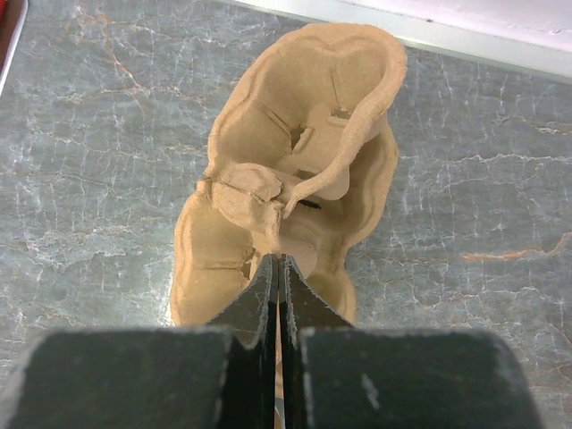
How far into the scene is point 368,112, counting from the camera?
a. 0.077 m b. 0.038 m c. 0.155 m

c. 0.155 m

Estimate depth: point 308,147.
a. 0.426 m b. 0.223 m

b. 0.223 m

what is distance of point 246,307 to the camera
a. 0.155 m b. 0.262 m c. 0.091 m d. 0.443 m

c. 0.091 m

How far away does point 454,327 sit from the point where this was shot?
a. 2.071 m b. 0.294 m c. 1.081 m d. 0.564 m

b. 0.294 m

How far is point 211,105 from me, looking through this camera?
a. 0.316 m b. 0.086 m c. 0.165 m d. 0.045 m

a. 0.316 m

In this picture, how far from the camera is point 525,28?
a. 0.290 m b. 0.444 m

a. 0.290 m

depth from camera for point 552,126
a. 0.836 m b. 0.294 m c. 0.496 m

b. 0.294 m

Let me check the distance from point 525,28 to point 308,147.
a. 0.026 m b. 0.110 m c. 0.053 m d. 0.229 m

d. 0.229 m

